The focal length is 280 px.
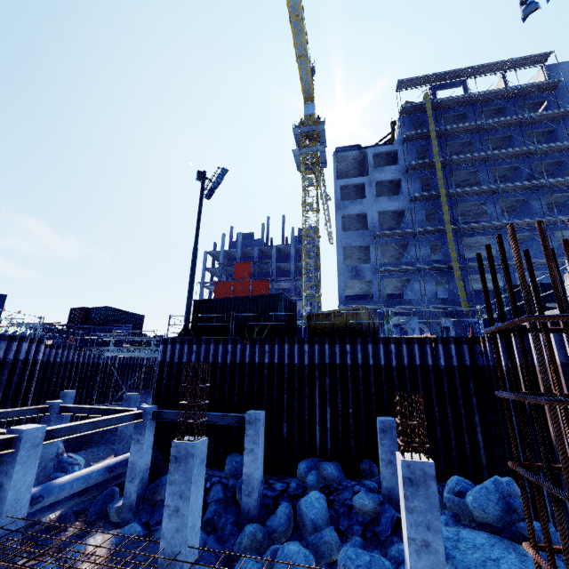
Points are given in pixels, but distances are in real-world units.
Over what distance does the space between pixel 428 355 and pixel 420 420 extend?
7.55m

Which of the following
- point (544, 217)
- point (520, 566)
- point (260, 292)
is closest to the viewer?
point (520, 566)

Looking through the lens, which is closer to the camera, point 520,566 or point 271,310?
point 520,566

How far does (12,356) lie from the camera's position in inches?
622

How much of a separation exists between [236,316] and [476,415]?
40.3ft

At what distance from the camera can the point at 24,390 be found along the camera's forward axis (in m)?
16.3

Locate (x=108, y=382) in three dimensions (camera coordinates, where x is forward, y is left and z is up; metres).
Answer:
(26.66, 16.54, -9.20)

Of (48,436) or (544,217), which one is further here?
(544,217)

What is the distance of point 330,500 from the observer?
34.5 feet

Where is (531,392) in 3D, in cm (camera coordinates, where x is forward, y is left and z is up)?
(152, -132, -58)

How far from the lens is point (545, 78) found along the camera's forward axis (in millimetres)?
32344

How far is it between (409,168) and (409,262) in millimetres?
10358

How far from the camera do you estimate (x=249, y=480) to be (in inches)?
416

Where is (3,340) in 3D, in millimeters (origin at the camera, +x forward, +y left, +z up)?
(15359, 15191, -3048)

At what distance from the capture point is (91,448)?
72.3 ft

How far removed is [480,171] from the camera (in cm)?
3080

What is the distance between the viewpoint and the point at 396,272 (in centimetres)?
2945

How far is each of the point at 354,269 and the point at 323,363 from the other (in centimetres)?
1881

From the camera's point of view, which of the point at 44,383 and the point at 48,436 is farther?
the point at 44,383

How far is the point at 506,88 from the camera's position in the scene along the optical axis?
102 feet

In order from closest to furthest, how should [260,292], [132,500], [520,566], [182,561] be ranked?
[182,561]
[520,566]
[132,500]
[260,292]

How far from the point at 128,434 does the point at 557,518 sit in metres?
21.1

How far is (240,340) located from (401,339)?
25.8ft
